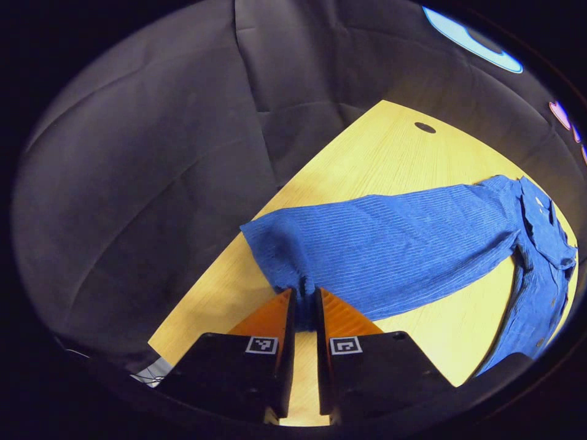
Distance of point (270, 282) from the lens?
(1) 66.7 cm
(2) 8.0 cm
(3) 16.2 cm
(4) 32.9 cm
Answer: (3) 16.2 cm
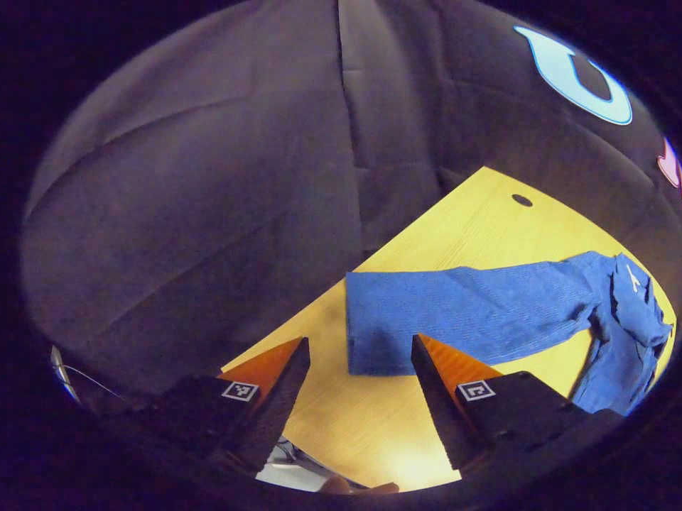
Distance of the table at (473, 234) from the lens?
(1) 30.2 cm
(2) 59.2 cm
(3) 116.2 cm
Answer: (1) 30.2 cm
